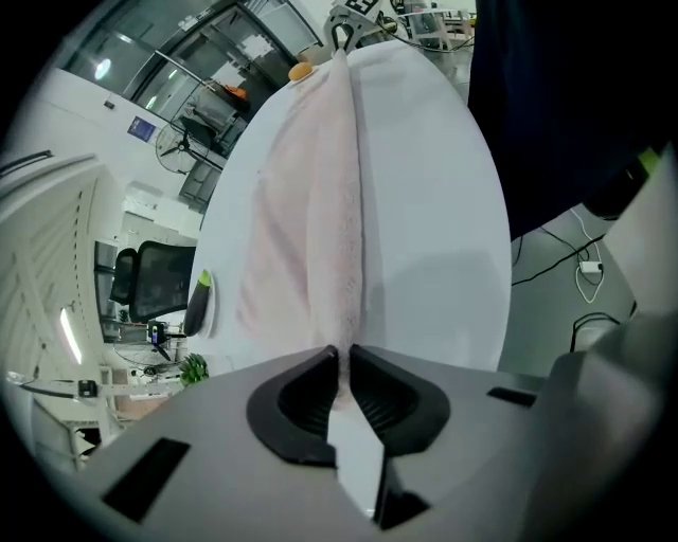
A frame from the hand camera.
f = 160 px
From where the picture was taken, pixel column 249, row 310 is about 8.0 inches away.
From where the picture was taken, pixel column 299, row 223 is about 6.8 inches away.
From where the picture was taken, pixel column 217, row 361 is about 7.7 inches away.
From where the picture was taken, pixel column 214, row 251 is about 12.4 inches away.
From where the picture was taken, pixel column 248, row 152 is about 14.2 inches away.
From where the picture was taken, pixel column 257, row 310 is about 7.4 inches away.
